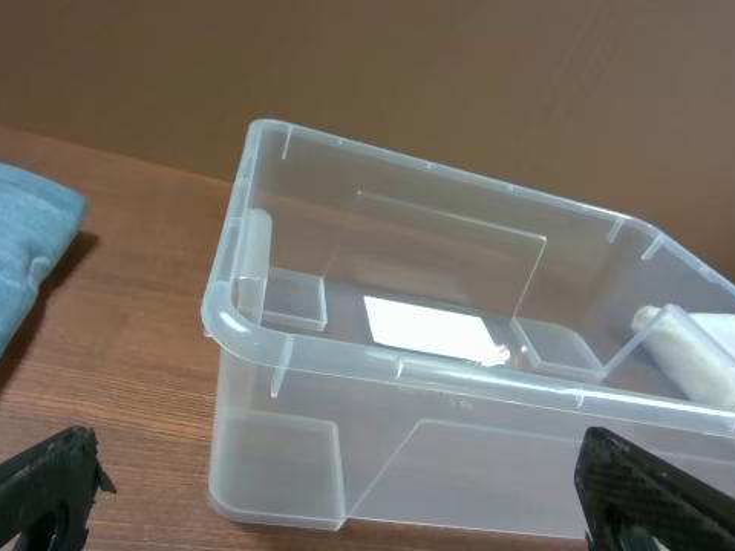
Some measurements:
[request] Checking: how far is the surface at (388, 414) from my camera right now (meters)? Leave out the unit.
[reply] 0.200
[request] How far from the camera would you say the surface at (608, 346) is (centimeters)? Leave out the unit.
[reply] 48.8
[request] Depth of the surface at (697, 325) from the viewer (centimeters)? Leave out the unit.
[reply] 40.3
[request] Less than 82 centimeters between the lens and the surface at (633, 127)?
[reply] yes
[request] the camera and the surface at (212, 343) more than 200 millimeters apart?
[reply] yes
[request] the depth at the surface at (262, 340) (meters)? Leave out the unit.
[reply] 0.166
